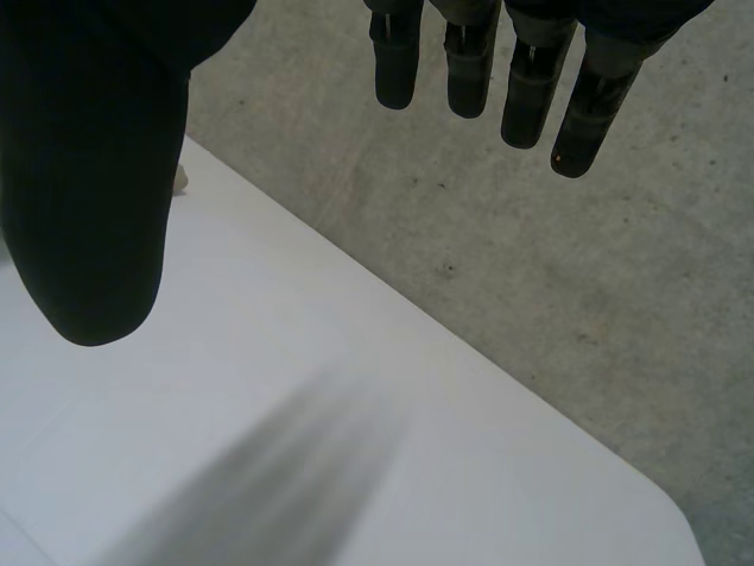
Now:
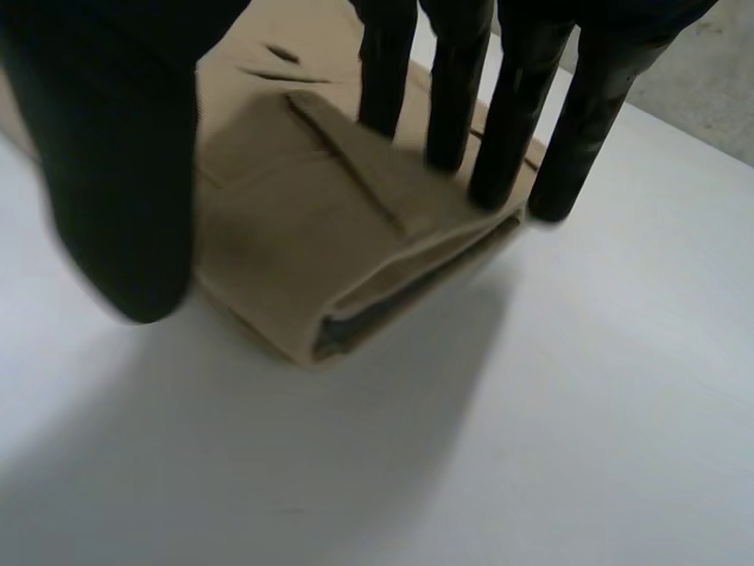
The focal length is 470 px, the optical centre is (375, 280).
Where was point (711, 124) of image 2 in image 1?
[593, 417]
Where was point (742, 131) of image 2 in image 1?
[618, 429]
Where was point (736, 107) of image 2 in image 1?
[612, 408]
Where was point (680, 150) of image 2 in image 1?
[562, 446]
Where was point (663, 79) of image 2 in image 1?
[551, 370]
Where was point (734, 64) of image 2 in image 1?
[608, 373]
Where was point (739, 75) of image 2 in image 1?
[612, 382]
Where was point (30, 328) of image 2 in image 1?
out of view
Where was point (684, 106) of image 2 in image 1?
[569, 397]
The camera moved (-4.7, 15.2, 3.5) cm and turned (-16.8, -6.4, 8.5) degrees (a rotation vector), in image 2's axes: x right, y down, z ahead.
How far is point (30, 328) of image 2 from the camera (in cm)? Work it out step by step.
Same point in image 1: out of view, so can't triangulate
Estimated depth ≈ 25.7 cm
